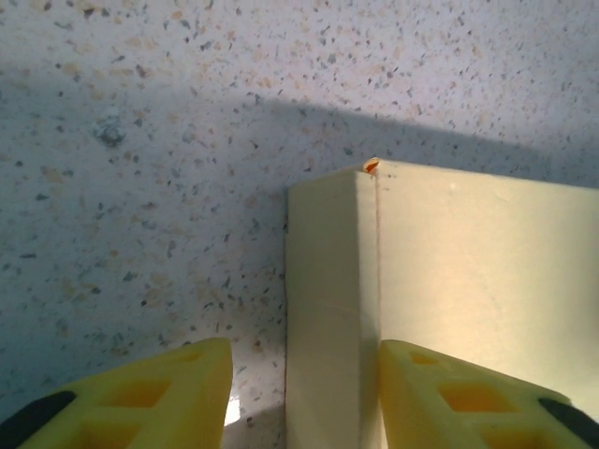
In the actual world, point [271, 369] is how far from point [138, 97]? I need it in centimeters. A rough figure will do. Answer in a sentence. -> It's about 9 cm.
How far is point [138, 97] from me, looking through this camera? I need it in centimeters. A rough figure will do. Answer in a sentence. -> I'd estimate 10 cm.
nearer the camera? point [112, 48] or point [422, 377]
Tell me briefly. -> Closer: point [422, 377]
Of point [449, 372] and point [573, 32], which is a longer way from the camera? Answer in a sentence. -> It would be point [573, 32].
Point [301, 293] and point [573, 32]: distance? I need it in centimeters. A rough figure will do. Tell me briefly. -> Estimated: 25 cm.
